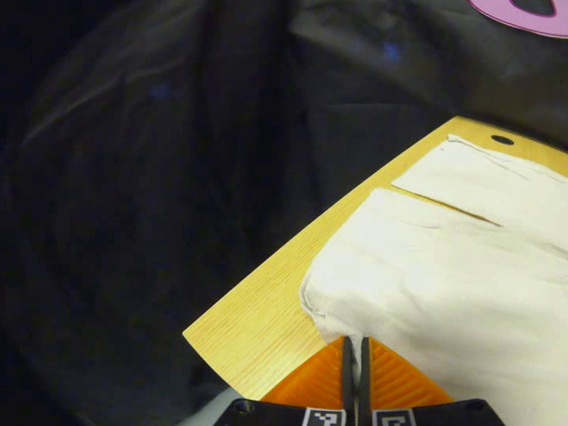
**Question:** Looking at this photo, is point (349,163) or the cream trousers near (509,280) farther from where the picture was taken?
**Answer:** point (349,163)

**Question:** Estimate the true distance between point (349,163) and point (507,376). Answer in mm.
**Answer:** 733 millimeters

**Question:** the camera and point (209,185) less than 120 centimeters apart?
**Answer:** yes

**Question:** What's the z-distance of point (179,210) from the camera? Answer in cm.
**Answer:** 46.2 centimeters

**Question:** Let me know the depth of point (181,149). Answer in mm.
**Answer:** 425 millimeters

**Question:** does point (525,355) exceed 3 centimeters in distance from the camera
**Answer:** yes

